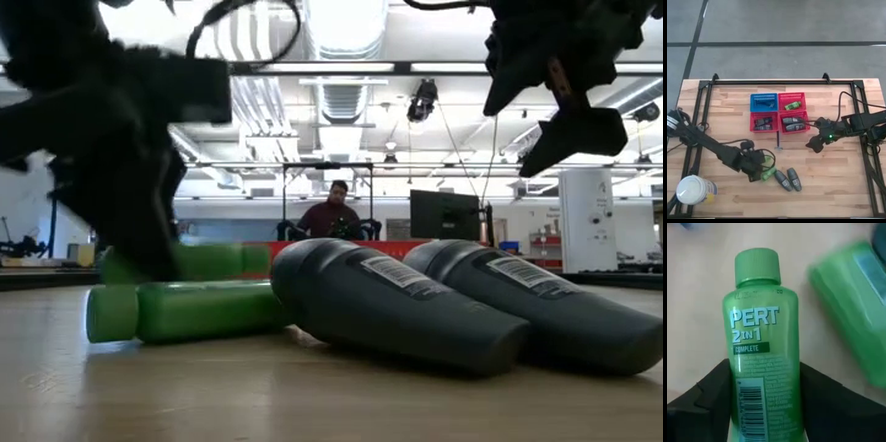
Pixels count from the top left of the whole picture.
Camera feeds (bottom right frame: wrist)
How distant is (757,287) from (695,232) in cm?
8.8

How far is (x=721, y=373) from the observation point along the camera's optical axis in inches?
3.31

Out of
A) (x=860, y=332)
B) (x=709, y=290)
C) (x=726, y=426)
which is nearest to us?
(x=726, y=426)

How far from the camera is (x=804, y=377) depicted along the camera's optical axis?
89 mm

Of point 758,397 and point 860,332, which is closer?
point 758,397

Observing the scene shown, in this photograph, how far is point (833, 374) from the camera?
13.2 centimetres

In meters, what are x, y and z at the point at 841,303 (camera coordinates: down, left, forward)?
(-0.016, -0.034, 0.112)

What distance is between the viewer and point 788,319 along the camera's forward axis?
0.087 metres

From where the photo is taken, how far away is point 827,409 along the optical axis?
7.1cm

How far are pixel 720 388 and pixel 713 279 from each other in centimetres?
8.9

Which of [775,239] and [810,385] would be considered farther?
[775,239]

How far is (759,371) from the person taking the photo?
8.2 centimetres

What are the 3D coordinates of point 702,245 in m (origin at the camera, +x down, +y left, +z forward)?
(-0.063, 0.053, 0.135)

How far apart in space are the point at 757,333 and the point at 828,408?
0.038 metres

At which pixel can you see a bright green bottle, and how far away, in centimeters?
(758,332), 8.3 centimeters

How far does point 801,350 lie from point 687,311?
82mm

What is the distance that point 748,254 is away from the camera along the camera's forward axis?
9.1 centimetres

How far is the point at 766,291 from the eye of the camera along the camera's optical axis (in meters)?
0.085
